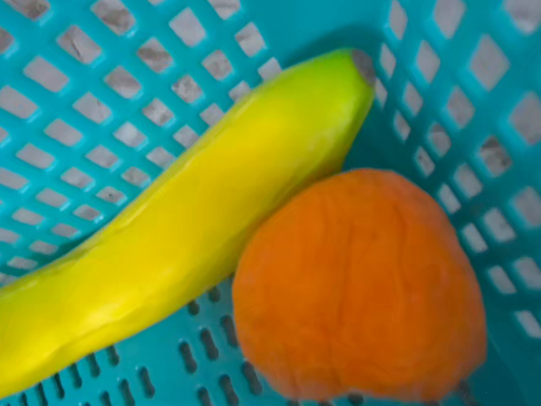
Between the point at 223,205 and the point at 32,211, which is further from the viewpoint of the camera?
the point at 32,211

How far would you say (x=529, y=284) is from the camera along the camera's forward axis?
0.106m

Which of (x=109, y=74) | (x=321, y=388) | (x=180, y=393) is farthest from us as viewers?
(x=180, y=393)

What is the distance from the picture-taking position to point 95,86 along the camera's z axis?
11.3cm

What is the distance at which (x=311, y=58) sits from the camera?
125 mm

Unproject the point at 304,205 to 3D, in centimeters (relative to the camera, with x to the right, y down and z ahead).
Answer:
(0.9, 0.1, 10.3)

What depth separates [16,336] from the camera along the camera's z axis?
11.8 centimetres

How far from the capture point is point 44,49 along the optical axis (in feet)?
0.325

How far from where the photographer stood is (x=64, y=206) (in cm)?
14.5

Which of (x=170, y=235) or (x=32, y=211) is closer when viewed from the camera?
(x=170, y=235)

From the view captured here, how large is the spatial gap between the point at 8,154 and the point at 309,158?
0.089 meters

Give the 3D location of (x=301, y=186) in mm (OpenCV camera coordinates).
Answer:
(9, -4, 114)

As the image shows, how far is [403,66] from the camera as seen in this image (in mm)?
111

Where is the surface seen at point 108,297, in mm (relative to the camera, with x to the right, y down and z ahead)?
(-47, 25, 116)

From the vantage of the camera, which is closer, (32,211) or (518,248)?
(518,248)

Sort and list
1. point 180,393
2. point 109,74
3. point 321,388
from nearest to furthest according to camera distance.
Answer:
point 321,388 → point 109,74 → point 180,393

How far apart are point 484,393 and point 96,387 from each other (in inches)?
5.14

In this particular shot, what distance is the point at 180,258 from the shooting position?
0.374 feet

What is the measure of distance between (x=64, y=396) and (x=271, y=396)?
0.082 metres

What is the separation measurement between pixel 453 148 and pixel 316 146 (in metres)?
0.035

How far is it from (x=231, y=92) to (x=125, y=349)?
94mm

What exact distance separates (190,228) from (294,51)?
0.190ft

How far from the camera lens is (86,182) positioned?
154mm
